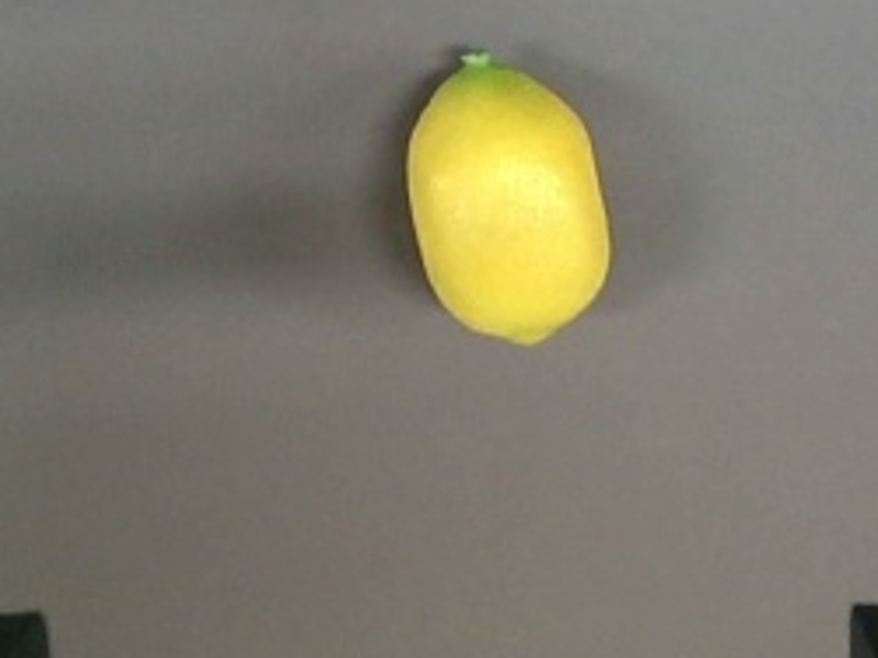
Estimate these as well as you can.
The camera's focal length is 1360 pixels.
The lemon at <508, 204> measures 5.7 cm across.
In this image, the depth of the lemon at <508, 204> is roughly 40.6 cm.
